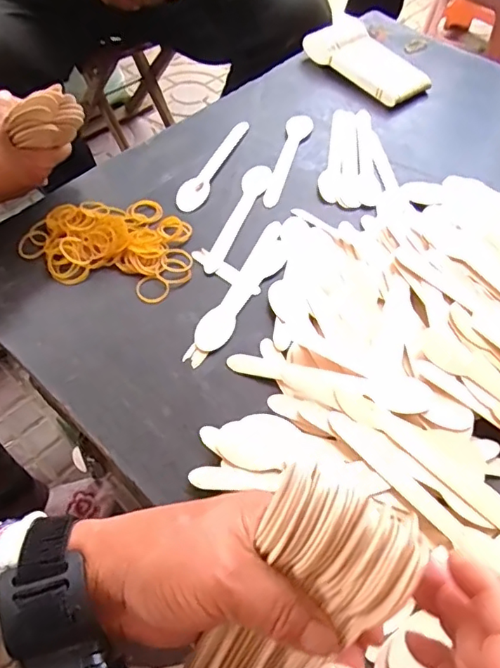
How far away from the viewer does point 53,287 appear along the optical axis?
0.466 meters

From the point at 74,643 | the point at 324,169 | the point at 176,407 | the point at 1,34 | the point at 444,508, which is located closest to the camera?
the point at 74,643

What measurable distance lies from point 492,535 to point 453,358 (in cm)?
12.8

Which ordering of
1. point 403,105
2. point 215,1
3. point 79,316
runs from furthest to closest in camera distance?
point 215,1
point 403,105
point 79,316

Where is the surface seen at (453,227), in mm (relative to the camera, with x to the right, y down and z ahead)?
(186, -97, 481)

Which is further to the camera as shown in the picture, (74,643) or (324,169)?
(324,169)

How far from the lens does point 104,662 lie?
9.16 inches

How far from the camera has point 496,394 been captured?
15.50 inches

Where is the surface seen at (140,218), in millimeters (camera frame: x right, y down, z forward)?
(-104, -110, 502)

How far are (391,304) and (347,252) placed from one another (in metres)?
0.075

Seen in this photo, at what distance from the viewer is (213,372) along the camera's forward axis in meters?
0.418

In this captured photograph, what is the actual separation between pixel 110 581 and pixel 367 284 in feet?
1.018

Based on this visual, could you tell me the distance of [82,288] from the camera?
1.529ft

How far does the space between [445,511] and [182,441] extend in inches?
7.40

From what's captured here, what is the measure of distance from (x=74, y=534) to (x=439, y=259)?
1.170ft

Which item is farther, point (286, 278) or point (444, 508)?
point (286, 278)

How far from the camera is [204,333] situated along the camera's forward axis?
436 mm

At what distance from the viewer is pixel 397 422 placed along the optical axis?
38.2cm

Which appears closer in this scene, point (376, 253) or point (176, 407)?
point (176, 407)

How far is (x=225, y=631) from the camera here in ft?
0.806

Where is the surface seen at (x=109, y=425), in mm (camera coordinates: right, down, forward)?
(-104, 68, 389)

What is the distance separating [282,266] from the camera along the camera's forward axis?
0.477m

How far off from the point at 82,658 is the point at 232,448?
17.2 cm
